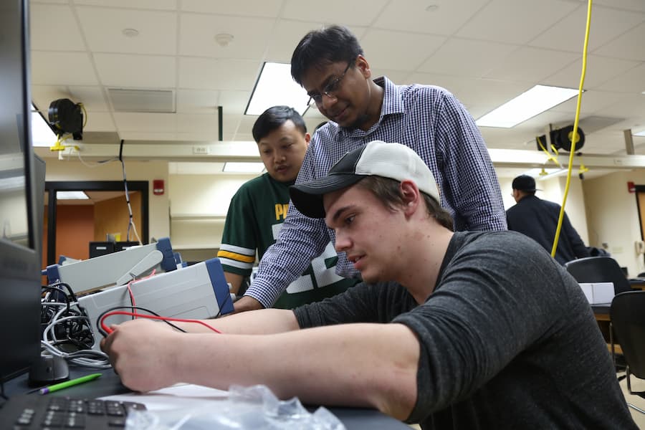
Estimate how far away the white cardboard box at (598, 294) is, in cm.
243.0
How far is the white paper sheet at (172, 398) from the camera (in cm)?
55.9
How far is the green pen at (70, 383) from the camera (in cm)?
67.5
